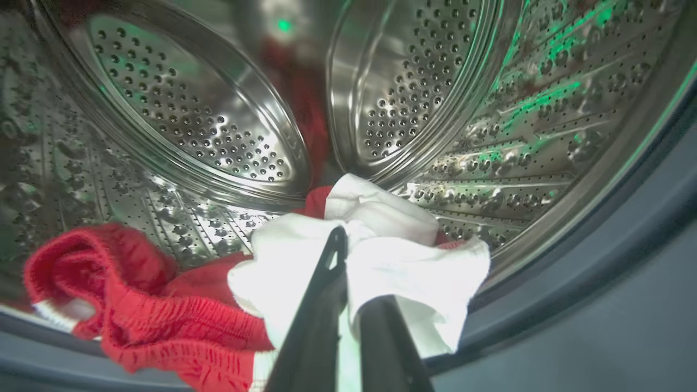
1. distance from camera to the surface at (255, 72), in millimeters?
Maybe 308 mm.
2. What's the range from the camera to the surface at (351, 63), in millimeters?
Somewhere near 307 mm.
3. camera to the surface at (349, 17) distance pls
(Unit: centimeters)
27.6 cm, roughly.
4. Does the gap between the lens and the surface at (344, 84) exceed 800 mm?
No
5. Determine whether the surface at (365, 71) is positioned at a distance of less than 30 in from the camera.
Yes
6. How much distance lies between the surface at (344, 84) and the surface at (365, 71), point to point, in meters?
Estimated: 0.028 m.
